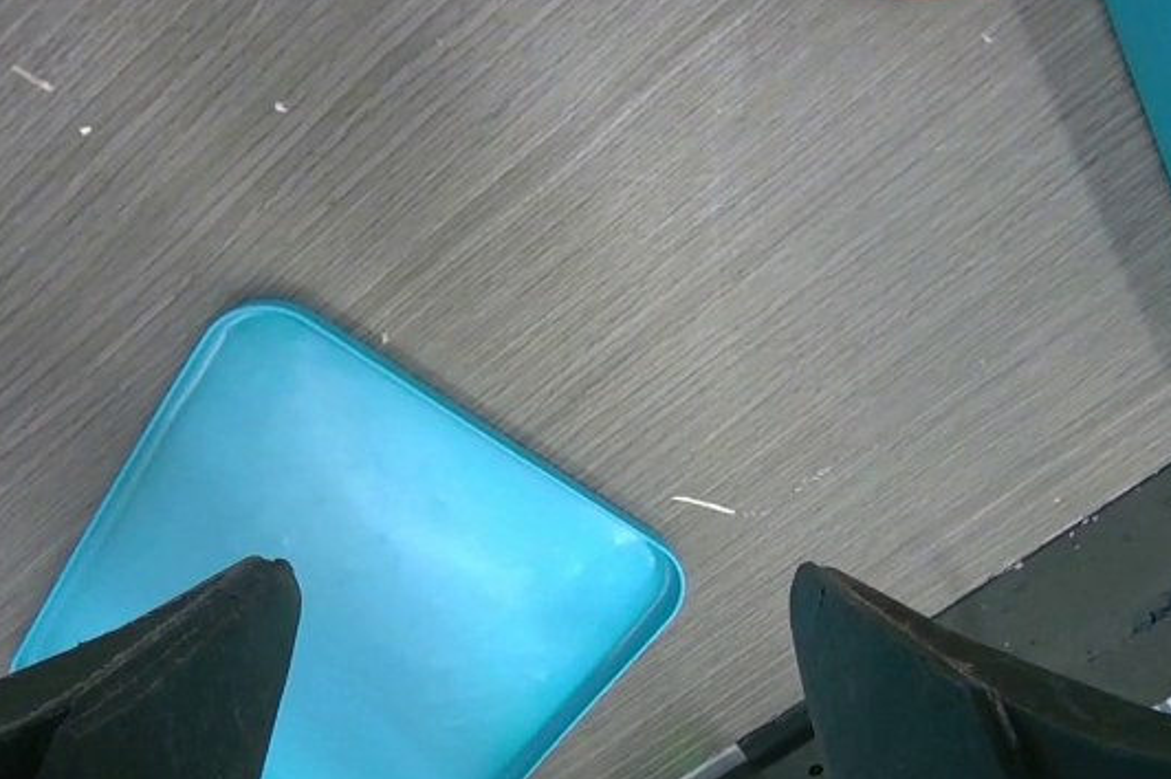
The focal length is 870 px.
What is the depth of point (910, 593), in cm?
33.3
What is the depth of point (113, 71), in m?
0.238
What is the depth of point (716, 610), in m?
0.329
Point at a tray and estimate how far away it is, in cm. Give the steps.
Position in the image: (483, 597)
Opposite edges: (126, 466), (557, 740)
Apparent span = √((557 - 126)² + (740 - 466)²) = 511 px
Real span ≈ 18.5 cm
Depth = focal length · real span / apparent span = 870 · 18.5 / 511 = 31.5 cm
